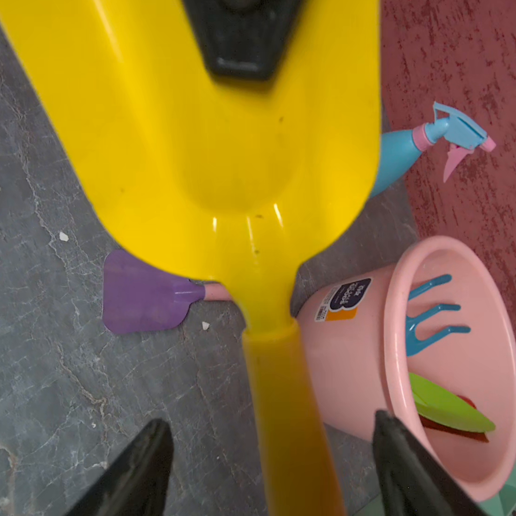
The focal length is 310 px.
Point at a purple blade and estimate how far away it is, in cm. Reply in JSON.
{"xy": [146, 297], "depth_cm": 30.9}
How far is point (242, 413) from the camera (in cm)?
35.0
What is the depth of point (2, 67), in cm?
29.1
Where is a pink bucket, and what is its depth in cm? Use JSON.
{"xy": [354, 330], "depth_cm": 29.3}
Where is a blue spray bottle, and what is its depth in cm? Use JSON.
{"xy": [403, 144], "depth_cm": 42.0}
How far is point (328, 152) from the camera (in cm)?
7.4
